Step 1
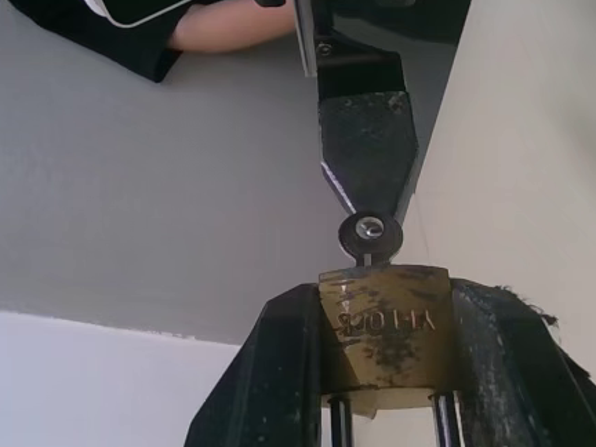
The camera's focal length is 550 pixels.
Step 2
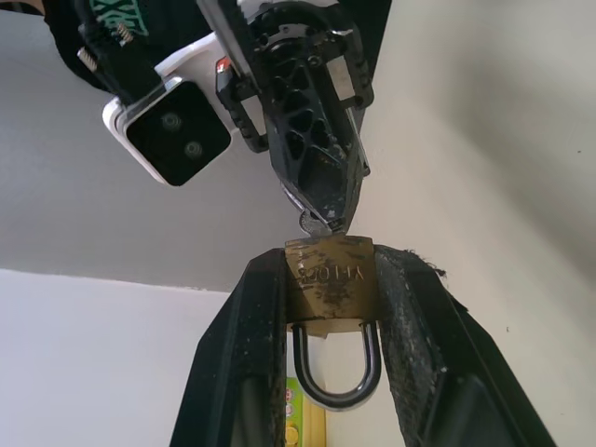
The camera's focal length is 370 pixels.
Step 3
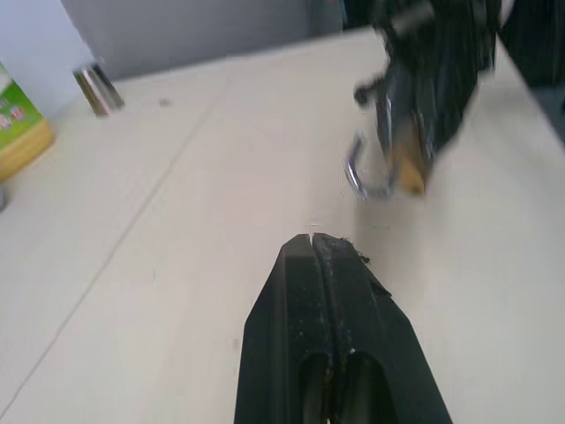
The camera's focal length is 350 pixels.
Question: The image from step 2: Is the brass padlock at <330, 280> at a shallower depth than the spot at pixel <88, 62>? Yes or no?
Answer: yes

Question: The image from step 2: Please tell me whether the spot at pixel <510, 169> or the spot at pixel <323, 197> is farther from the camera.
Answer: spot at pixel <510, 169>

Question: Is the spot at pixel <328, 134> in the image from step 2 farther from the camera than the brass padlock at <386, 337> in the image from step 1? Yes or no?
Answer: yes

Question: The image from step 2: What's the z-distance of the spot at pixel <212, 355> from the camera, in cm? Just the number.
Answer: 6.4

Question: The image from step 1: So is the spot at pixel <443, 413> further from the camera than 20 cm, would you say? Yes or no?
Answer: no

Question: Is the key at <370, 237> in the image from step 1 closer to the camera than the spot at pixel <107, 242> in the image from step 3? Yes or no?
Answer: yes

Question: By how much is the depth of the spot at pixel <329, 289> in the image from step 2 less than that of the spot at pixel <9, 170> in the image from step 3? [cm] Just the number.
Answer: 44.4

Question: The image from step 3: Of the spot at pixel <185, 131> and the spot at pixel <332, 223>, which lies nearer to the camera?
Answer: spot at pixel <332, 223>

